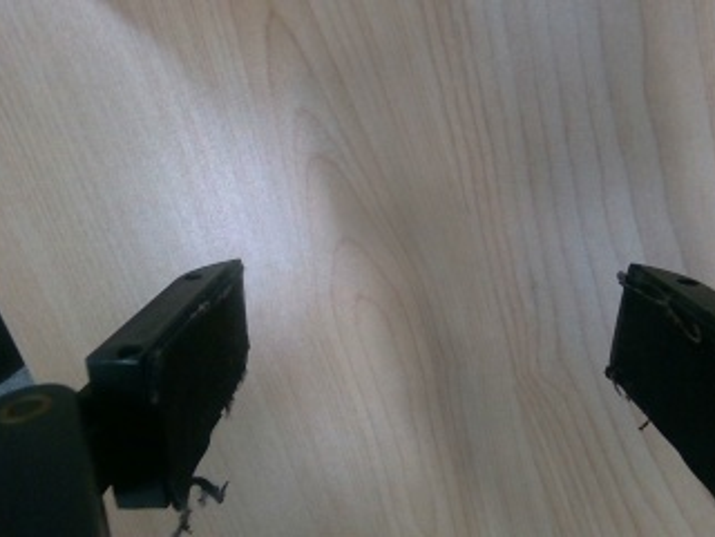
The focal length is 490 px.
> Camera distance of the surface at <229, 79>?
It's 16.0 centimeters away.
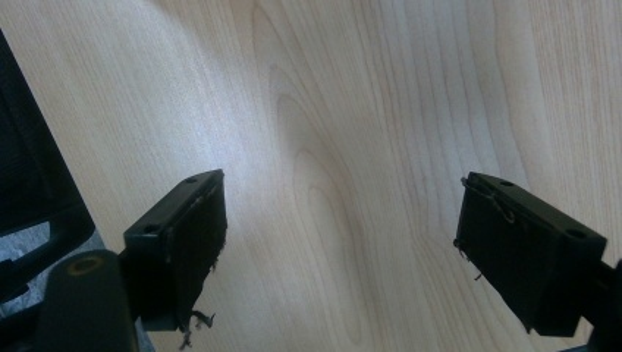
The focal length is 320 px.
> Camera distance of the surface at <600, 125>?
It's 17.0 centimeters away.
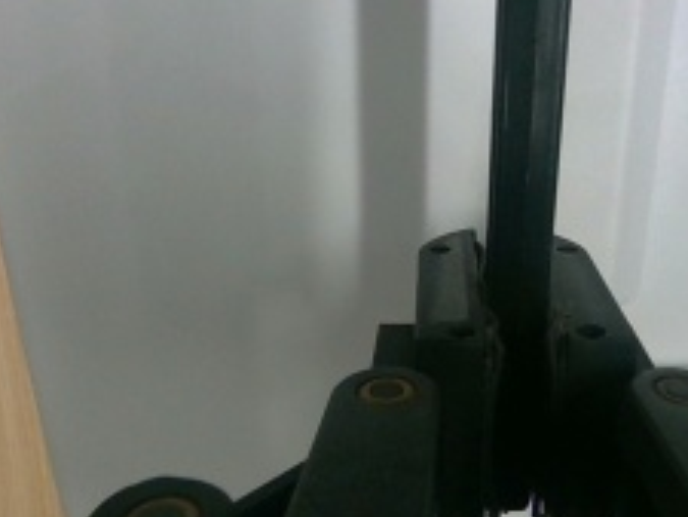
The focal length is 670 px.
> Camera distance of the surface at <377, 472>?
It's 6.2 centimeters away.
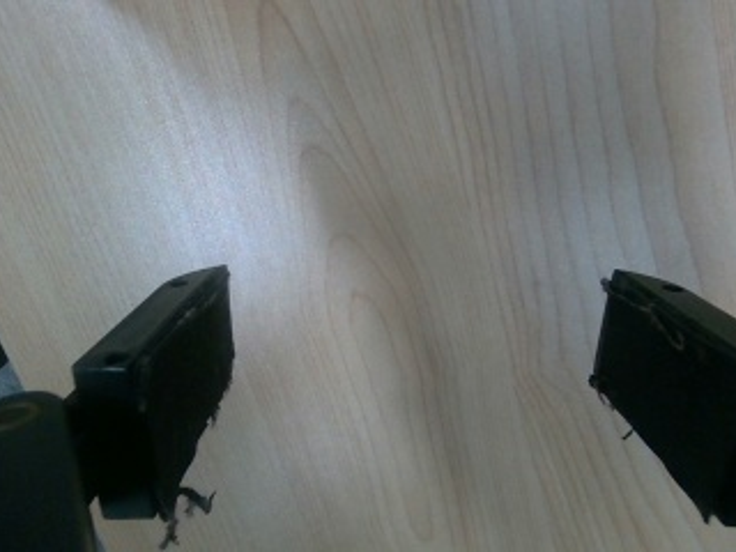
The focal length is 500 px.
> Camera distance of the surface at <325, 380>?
It's 17.9 centimeters away.
